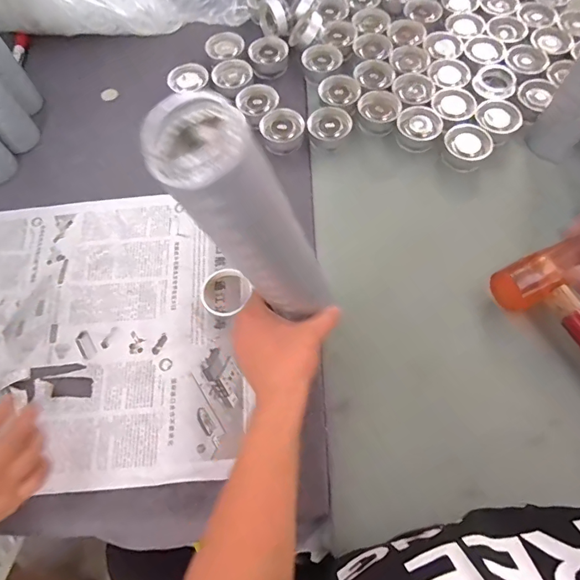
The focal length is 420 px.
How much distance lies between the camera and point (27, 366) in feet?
1.631

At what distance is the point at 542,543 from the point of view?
0.273m

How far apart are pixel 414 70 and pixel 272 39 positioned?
0.235 meters

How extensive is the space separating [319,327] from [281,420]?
97 millimetres

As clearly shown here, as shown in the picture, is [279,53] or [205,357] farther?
[279,53]

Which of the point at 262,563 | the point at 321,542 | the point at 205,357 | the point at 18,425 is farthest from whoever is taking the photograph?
the point at 205,357

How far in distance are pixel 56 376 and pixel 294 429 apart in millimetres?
304

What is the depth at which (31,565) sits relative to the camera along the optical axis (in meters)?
0.905

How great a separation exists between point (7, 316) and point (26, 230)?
13.0cm

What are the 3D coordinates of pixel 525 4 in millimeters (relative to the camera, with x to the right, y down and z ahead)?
(394, -477, 699)

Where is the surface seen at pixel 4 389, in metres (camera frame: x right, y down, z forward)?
(-0.331, 0.116, 0.485)

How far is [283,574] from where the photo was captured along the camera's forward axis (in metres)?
0.326

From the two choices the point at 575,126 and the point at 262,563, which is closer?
the point at 262,563

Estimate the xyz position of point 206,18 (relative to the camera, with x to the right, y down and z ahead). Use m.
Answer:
(-0.143, -0.463, 0.713)

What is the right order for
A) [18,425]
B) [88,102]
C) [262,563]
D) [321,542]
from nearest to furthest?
1. [262,563]
2. [18,425]
3. [321,542]
4. [88,102]

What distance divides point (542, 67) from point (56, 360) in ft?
2.713

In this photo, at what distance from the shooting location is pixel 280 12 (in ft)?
2.200

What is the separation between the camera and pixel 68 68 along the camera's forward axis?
711 millimetres

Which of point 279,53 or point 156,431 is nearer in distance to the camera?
point 156,431

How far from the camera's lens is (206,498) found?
0.445m

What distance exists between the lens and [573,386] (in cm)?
49.1

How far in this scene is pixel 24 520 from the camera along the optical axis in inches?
17.68

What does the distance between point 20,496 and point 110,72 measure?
0.639 metres
